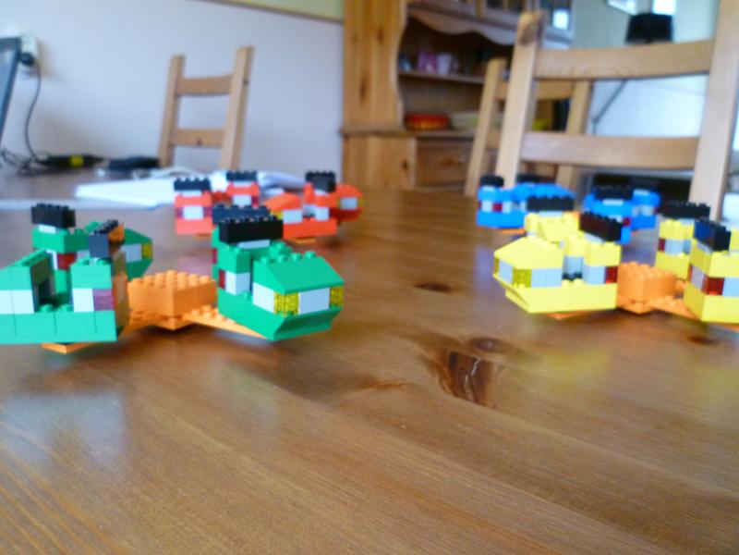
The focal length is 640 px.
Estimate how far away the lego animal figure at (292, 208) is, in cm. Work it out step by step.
Opposite edges: (174, 205), (361, 207)
True size ~ 17.3 cm
Size in pixels = sqrt((361 - 174)**2 + (207 - 205)**2) = 187 px
Depth = focal length * true size / size in pixels = 640 * 17.3 / 187 = 59.2 cm
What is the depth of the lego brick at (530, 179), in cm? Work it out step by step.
Opposite edges: (516, 178), (543, 178)
True size ~ 2.8 cm
Size in pixels = 543 - 516 = 27 px
Depth = focal length * true size / size in pixels = 640 * 2.8 / 27 = 66.4 cm
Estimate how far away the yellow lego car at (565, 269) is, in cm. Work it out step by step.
Opposite edges: (493, 262), (620, 262)
True size ~ 6.8 cm
Size in pixels = 620 - 493 = 127 px
Depth = focal length * true size / size in pixels = 640 * 6.8 / 127 = 34.3 cm
